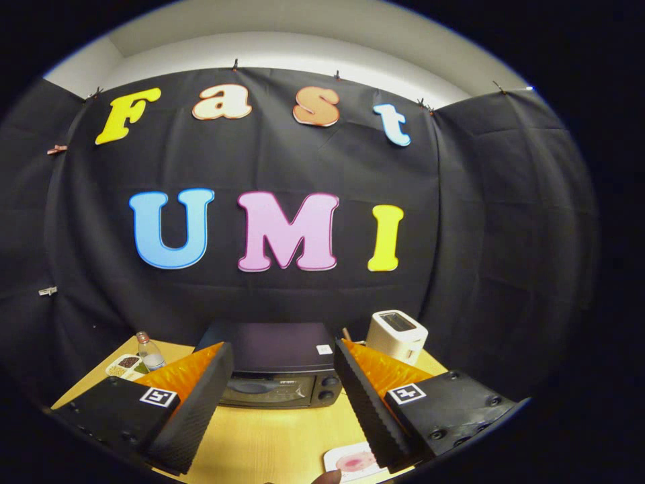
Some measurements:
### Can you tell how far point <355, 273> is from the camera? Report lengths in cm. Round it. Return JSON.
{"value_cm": 74}

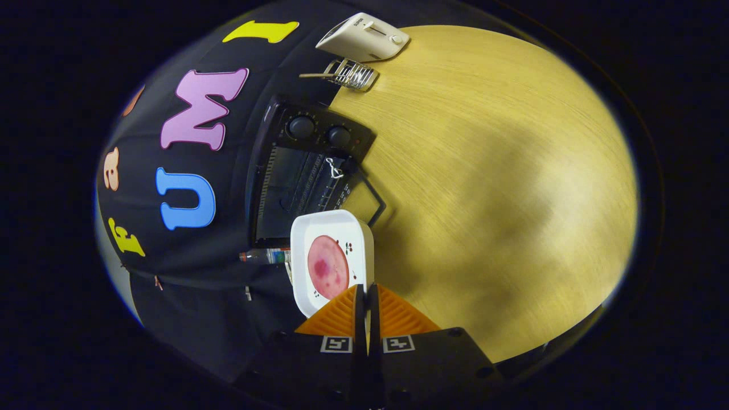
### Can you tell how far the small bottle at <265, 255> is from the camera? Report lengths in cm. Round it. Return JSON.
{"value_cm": 33}

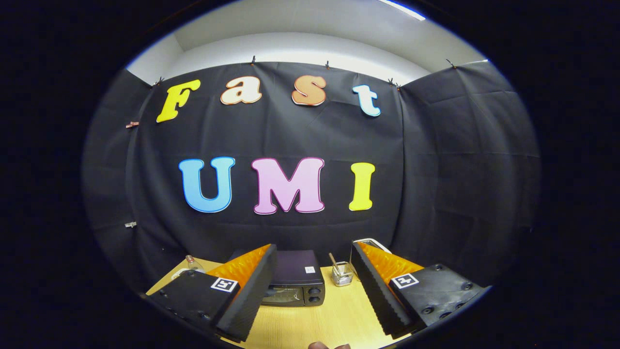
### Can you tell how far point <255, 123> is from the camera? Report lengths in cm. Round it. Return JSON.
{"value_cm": 63}

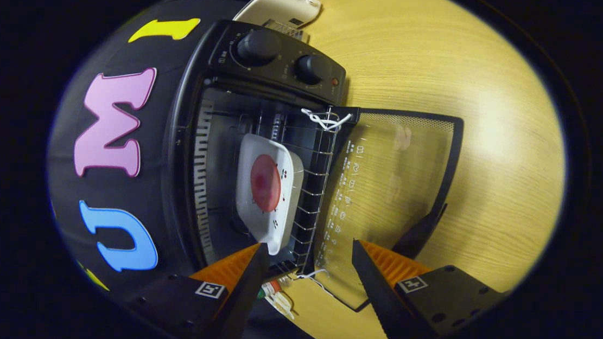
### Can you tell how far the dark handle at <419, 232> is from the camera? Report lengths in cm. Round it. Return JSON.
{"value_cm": 12}

